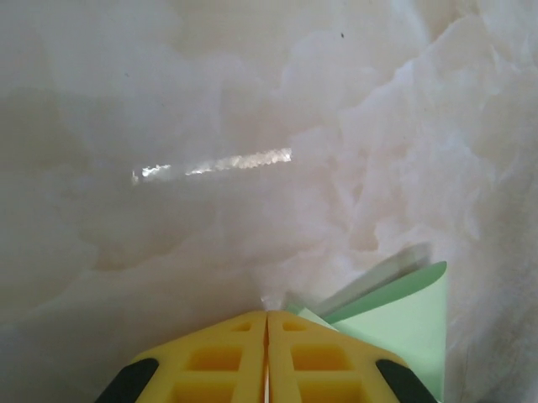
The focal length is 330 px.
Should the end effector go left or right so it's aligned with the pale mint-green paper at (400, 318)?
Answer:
right
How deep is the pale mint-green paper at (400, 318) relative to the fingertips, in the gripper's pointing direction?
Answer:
18 millimeters
